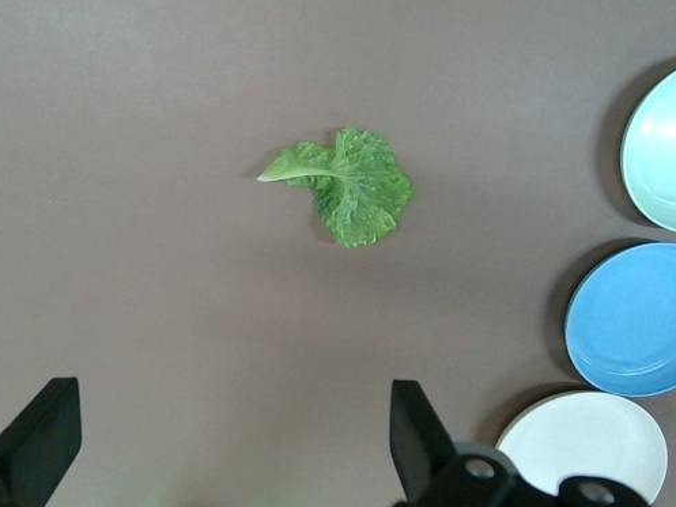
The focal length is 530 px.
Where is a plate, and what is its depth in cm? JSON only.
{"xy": [634, 307], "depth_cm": 63.7}
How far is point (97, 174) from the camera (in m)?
0.593
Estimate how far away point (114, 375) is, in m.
0.649
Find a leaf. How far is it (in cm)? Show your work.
Pixel: (359, 185)
Edges: (300, 142), (397, 219)
Size in the image = sqrt((397 - 300)^2 + (219 - 142)^2) = 124 px
Physical size: about 14.2 cm
Distance = focal length * physical size / size in the image = 530 * 14.2 / 124 = 60.7 cm
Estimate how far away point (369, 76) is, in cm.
57.7
